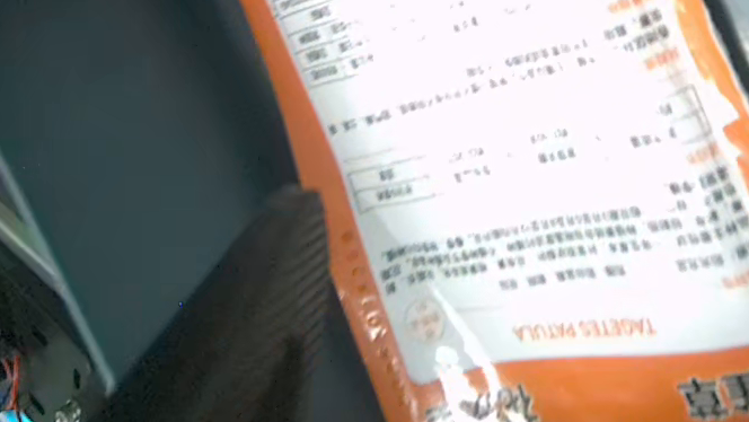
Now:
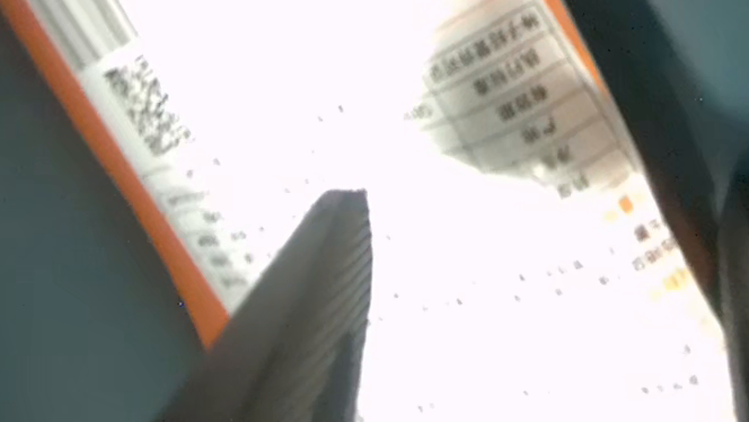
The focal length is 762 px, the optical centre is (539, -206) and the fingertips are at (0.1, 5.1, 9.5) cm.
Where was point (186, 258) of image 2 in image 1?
[285, 55]
